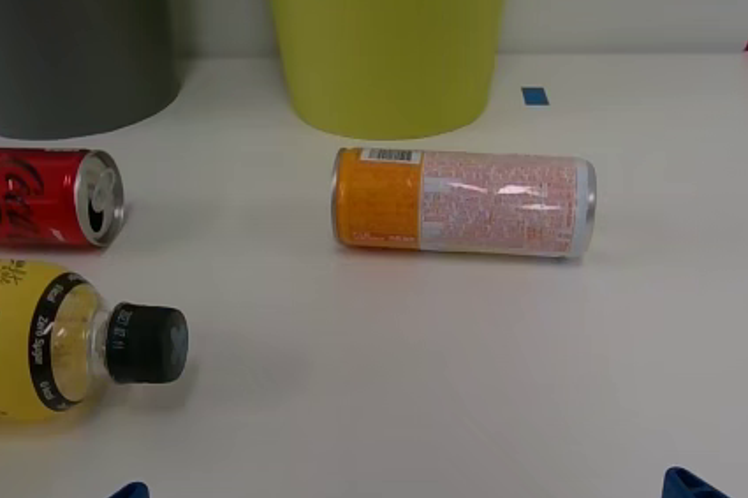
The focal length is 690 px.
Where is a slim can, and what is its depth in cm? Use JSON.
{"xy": [467, 201], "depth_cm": 34.6}
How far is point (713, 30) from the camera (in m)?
0.630
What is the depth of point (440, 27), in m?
0.448
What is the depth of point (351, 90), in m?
0.473
